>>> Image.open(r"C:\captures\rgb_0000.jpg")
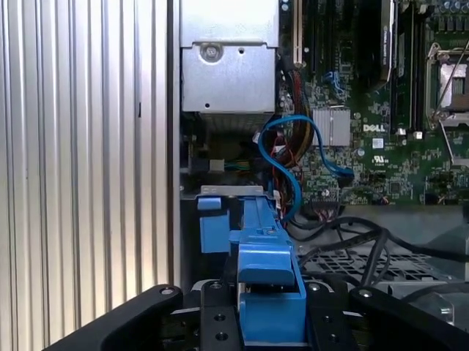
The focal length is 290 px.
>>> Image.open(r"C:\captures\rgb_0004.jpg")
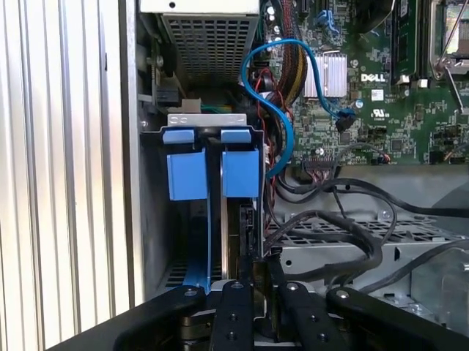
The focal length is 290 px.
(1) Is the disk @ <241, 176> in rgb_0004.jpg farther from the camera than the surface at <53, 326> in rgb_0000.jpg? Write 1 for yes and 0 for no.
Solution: 0
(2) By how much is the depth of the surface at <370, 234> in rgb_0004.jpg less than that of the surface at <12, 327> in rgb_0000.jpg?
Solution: 4.3 in
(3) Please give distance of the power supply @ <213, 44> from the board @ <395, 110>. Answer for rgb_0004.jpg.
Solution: 8.8 in
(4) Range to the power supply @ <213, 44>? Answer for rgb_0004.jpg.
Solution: 7.4 in
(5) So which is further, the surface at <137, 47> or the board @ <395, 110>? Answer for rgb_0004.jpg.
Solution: The board @ <395, 110>
